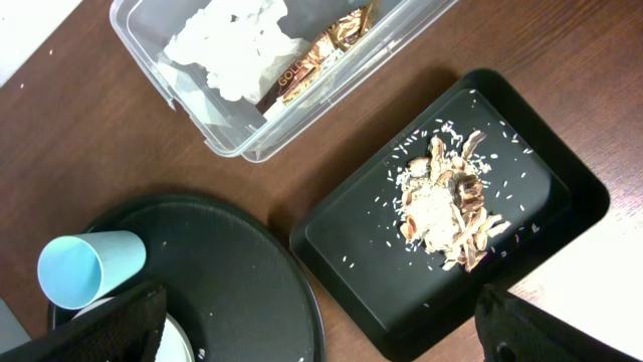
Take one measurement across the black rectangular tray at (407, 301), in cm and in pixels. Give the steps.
Real size ≈ 27.7 cm
Edges: (346, 311), (551, 130)
Size in pixels = √((551 - 346)² + (311 - 130)²) = 273 px
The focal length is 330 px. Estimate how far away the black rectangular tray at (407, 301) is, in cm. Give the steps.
Distance = focal length · real size / size in pixels = 330 · 27.7 / 273 = 33.5 cm
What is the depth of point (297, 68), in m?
0.335
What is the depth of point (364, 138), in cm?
37.1
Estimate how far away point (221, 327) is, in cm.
40.2
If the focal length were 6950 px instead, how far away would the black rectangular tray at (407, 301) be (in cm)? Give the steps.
Distance = focal length · real size / size in pixels = 6950 · 27.7 / 273 = 705.2 cm
